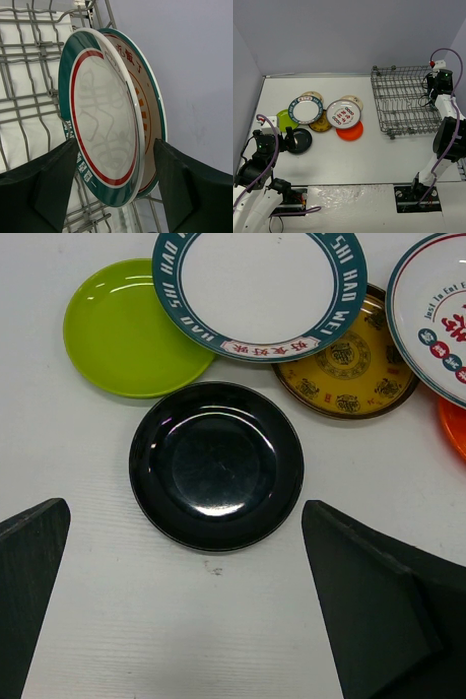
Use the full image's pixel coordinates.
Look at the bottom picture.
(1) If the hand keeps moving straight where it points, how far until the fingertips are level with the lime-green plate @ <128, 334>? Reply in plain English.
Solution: Along the gripper's pointing direction, the lime-green plate @ <128, 334> lies ahead of the fingertips by 26.0 cm.
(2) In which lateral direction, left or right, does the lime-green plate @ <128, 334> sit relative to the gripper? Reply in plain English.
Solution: In the photo, the lime-green plate @ <128, 334> is found to the left of the gripper.
